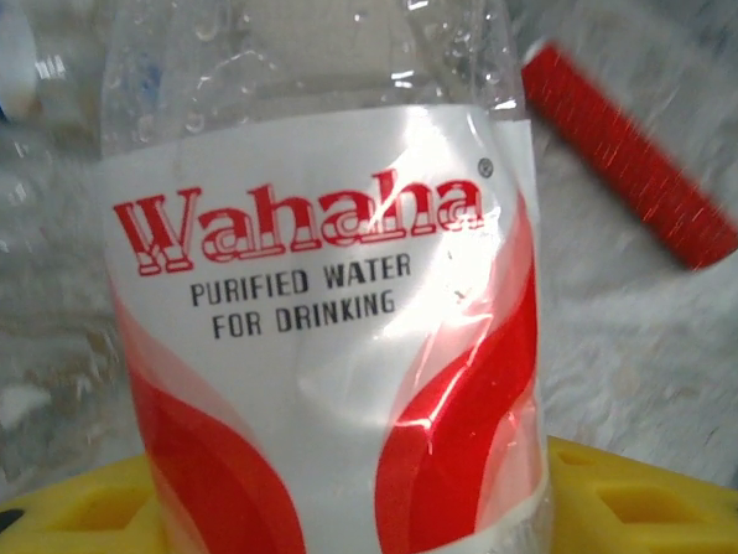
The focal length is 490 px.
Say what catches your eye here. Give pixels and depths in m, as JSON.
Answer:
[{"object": "red-and-white label", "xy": [326, 351], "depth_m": 0.049}]

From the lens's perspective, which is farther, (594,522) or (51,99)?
(51,99)

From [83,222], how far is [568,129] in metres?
0.315

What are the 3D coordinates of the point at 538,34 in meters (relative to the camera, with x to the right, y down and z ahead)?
(0.143, -0.205, 0.407)

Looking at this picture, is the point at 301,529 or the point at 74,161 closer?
the point at 301,529

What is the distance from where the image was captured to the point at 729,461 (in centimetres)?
28.7

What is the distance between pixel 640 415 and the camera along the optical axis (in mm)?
286

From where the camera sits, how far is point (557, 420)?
0.274 meters

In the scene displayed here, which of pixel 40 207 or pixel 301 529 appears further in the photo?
pixel 40 207

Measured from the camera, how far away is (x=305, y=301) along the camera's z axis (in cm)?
4.9

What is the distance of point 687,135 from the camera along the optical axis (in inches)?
15.65

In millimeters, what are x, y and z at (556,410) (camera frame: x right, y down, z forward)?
(107, 76, 276)

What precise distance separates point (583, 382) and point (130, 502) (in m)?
0.273

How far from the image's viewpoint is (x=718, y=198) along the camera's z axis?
0.375 meters

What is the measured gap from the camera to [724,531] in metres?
0.057

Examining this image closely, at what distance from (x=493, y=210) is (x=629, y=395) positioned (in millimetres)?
287

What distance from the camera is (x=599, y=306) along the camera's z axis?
0.311 meters

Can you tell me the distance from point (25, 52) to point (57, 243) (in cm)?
9.9
